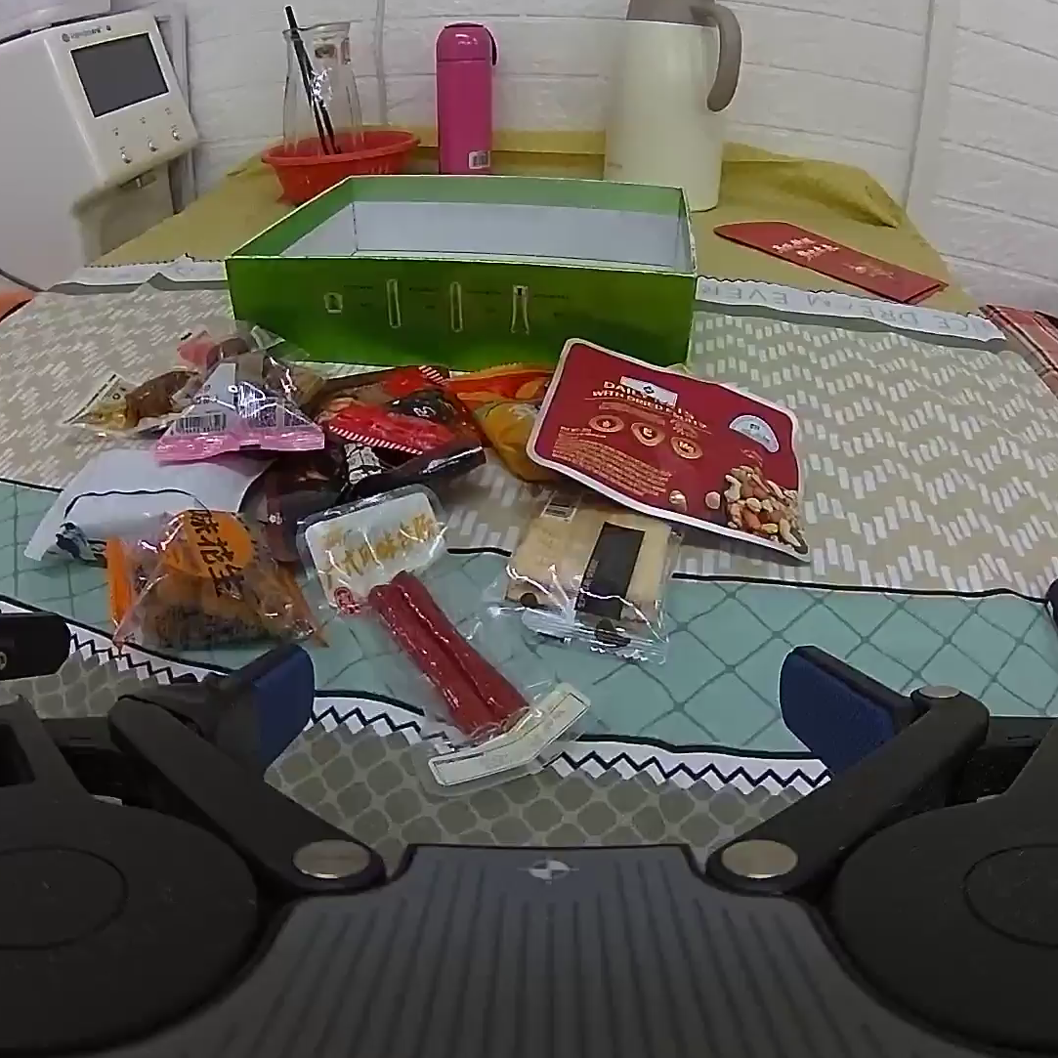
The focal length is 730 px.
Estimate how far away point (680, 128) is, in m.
0.69
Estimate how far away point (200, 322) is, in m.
0.48
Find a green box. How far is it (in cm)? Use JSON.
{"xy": [459, 297], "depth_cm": 39.0}
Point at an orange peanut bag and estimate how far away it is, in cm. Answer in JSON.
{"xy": [210, 581], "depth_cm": 23.0}
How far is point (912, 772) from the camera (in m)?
0.07
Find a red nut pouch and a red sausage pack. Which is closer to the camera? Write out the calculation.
Red nut pouch: at (666, 444), depth ≈ 30.6 cm
Red sausage pack: at (441, 646), depth ≈ 24.4 cm
Comparison: 24.4 < 30.6
Answer: red sausage pack
